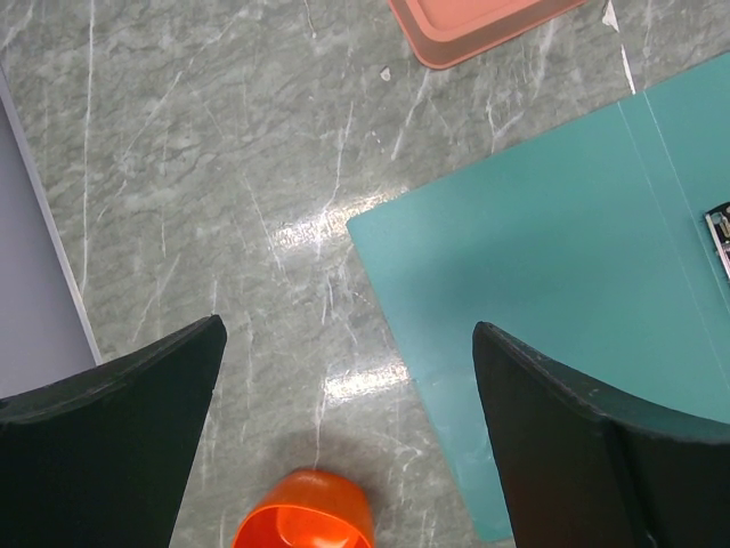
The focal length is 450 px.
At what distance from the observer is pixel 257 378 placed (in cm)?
39.7

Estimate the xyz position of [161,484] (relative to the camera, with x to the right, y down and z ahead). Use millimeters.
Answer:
(-48, 50, 106)

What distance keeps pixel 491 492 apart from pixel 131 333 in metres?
0.350

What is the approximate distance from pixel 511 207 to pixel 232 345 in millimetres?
266

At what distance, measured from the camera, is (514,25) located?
331 mm

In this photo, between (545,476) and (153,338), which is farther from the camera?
(153,338)

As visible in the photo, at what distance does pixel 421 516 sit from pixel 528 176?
30.6cm

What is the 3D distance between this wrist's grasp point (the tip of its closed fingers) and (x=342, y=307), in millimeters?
234

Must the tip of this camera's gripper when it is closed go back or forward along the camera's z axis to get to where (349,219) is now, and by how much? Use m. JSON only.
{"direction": "forward", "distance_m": 0.225}

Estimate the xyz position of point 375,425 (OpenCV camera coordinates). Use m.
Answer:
(0.011, 0.129, 0.389)

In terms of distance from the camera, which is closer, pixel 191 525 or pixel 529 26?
pixel 529 26

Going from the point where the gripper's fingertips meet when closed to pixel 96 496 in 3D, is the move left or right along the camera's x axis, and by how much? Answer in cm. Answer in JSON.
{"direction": "left", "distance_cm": 4.3}

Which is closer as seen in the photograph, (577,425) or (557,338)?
(577,425)

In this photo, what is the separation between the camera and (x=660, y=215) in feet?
1.143

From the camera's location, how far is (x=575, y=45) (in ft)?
1.129

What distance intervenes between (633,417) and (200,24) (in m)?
0.424

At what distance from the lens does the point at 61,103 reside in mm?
393

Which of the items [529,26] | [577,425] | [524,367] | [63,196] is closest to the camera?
[577,425]

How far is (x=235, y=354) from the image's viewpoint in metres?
0.397

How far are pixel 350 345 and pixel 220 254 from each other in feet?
0.454

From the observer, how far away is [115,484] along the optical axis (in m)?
0.086

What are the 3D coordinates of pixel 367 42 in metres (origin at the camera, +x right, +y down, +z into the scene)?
(0.004, -0.190, 0.361)

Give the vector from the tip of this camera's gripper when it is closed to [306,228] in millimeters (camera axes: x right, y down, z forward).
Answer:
(-43, -58, 230)

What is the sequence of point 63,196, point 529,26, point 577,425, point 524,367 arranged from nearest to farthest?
point 577,425
point 524,367
point 529,26
point 63,196

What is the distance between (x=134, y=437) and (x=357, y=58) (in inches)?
13.59

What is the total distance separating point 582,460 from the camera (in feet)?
0.247

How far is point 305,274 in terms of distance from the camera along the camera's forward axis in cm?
38.3
